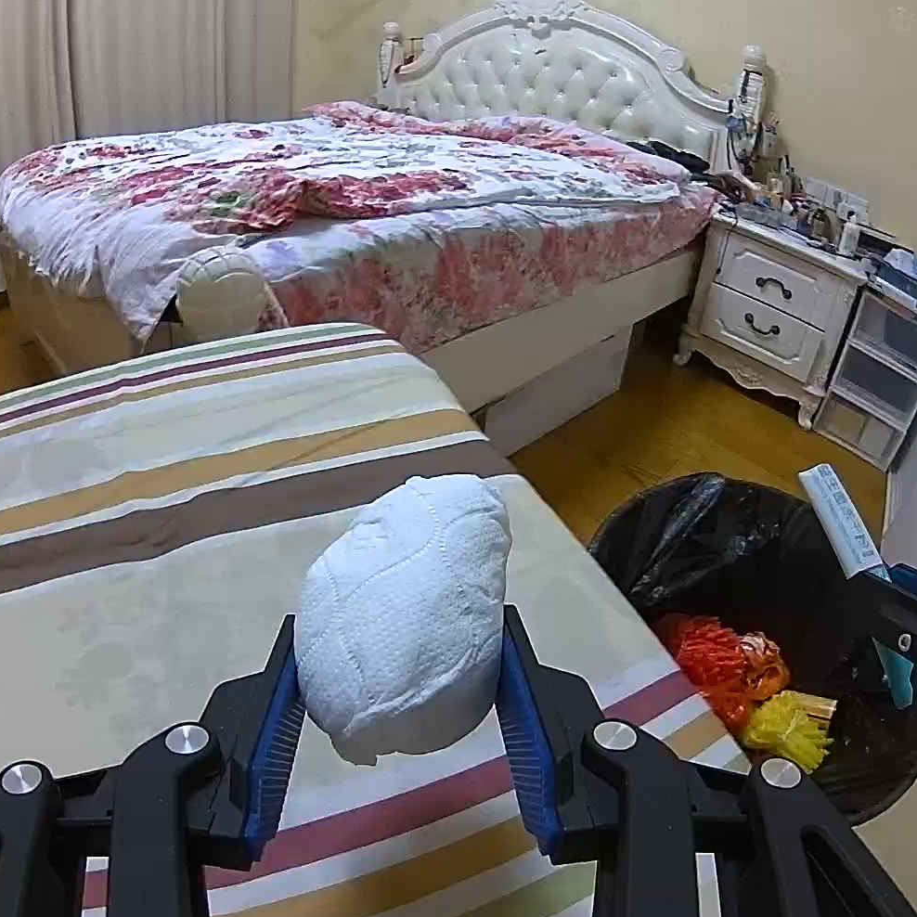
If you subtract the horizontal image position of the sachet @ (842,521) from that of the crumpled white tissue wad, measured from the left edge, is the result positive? No.
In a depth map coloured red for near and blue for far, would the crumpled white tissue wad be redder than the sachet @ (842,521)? Yes.
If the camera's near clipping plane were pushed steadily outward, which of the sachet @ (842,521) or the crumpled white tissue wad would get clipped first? The crumpled white tissue wad.
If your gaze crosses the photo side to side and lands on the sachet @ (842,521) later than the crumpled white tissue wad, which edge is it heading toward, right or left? Right.
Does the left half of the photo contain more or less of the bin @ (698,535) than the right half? Less.
